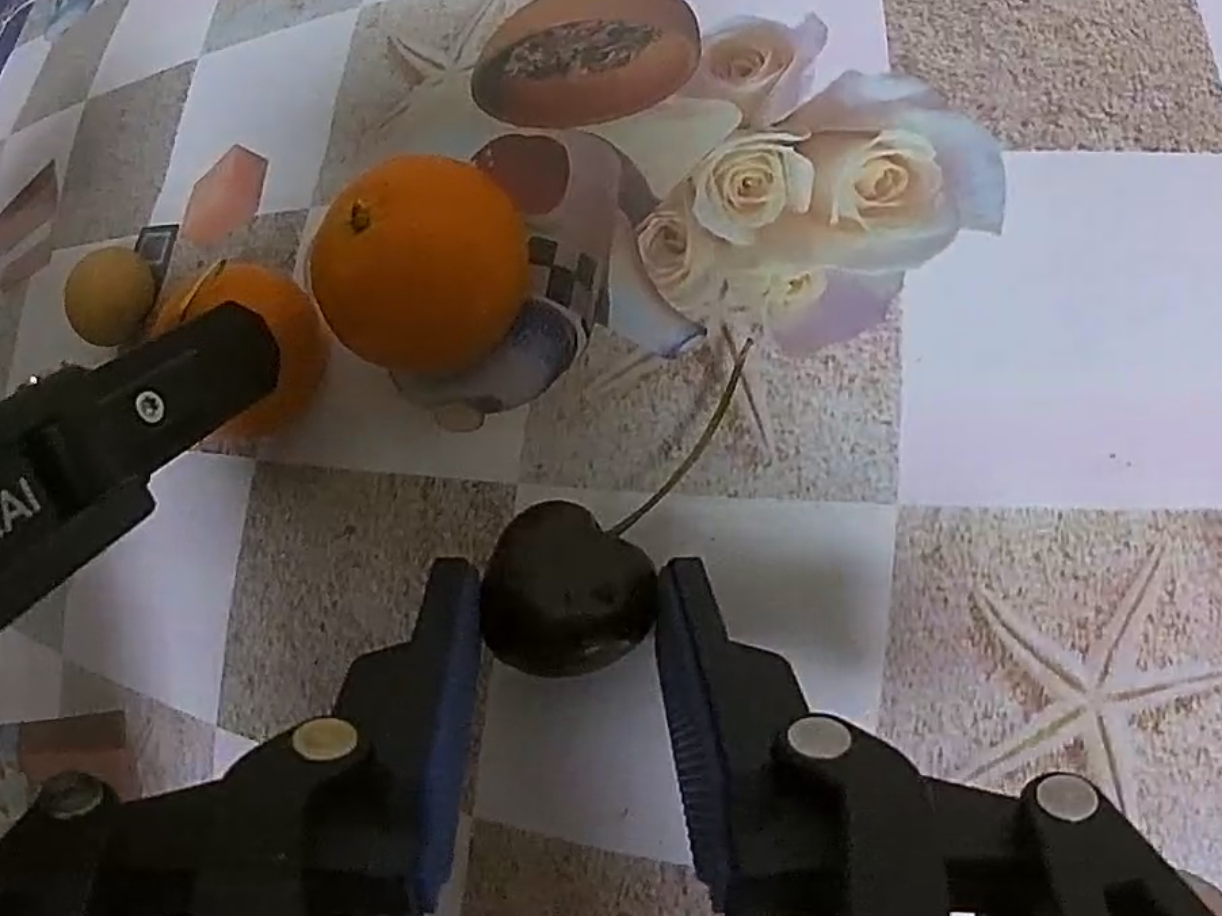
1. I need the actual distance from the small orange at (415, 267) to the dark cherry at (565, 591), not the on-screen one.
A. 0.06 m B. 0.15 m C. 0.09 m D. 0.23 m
A. 0.06 m
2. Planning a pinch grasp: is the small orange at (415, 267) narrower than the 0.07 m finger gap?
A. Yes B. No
A. Yes
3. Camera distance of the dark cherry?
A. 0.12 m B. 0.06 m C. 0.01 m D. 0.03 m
A. 0.12 m
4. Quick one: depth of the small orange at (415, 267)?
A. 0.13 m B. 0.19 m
A. 0.13 m
